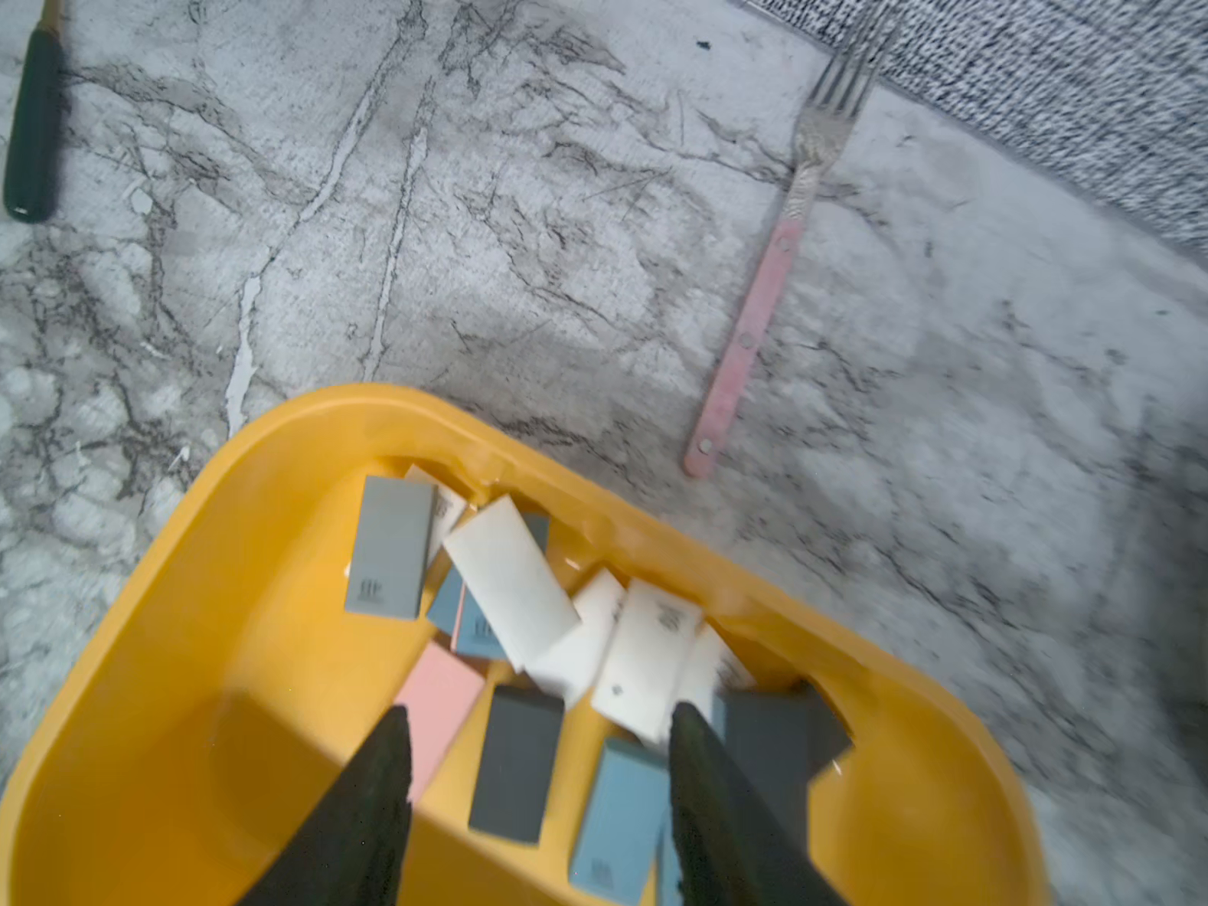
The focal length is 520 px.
The dark grey eraser is approximately 2.4 centimeters in width.
Seen from the camera, the dark grey eraser lies at a depth of 17.2 centimeters.
In this image, the depth of the storage box is roughly 15.0 centimeters.
